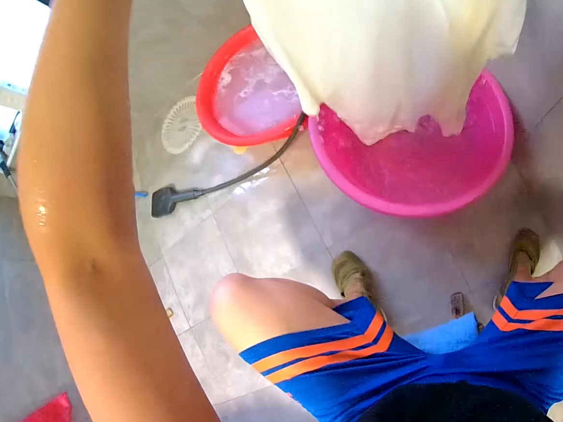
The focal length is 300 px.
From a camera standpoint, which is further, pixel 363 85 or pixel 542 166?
pixel 542 166

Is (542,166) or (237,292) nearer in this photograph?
(237,292)

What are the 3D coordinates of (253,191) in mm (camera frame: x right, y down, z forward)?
(-90, -62, 966)

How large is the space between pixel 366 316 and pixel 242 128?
0.653m

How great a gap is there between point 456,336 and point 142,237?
1187 millimetres

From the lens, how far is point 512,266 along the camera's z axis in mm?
574

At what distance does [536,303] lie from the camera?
331 mm

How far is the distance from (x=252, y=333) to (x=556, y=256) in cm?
78.8

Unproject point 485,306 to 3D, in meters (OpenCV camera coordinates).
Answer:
(0.535, 0.247, 0.622)

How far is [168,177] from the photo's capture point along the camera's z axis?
1153 mm

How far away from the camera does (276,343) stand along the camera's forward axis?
42.1 cm

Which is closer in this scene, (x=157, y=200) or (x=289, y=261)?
(x=289, y=261)

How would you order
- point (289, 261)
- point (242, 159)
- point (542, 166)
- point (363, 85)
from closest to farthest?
point (363, 85) < point (542, 166) < point (289, 261) < point (242, 159)

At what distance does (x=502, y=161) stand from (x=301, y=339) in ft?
1.802

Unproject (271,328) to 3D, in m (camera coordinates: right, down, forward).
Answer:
(-0.019, 0.172, 0.417)

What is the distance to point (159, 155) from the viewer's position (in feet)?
3.944

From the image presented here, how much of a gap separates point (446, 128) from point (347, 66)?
398 mm

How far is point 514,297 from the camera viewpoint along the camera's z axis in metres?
0.379

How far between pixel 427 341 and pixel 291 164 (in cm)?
63.8

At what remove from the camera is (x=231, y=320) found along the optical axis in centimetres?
43.2

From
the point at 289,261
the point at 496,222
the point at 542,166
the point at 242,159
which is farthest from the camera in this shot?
the point at 242,159

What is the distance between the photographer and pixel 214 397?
918 millimetres

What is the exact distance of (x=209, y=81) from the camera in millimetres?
934
